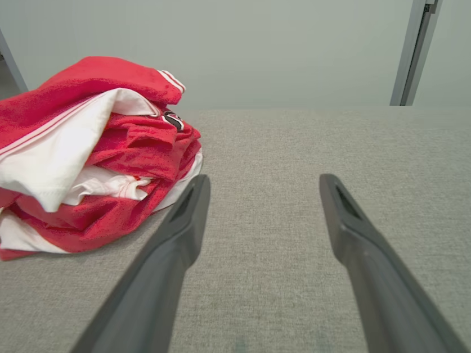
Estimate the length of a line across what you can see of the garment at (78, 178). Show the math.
Actual span ≈ 13.5 cm
Edges: (37, 89), (108, 242)
Span in the image = √((108 − 37)² + (242 − 89)²) = 169 px
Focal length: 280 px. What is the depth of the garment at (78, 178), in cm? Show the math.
Depth = focal length × actual span / span in the image = 280 × 13.5 / 169 = 22.4 cm
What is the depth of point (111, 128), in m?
0.225
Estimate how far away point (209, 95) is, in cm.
70.9
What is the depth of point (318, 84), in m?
0.694
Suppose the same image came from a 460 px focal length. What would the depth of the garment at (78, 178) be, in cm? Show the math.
Depth = focal length × actual span / span in the image = 460 × 13.5 / 169 = 36.7 cm
